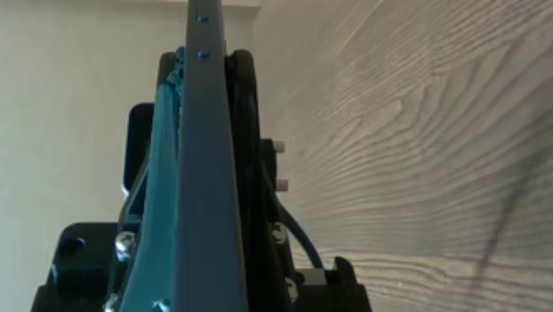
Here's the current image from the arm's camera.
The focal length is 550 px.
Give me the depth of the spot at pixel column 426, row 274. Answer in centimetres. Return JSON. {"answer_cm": 42.0}
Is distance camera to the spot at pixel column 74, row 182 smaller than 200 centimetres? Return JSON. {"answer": true}
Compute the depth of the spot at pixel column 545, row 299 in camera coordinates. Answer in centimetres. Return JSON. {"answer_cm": 30.6}
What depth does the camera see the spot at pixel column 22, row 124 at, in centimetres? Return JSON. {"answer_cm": 81.7}
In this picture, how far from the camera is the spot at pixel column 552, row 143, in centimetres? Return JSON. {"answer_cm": 29.5}
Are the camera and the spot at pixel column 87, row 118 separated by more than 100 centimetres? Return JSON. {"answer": false}
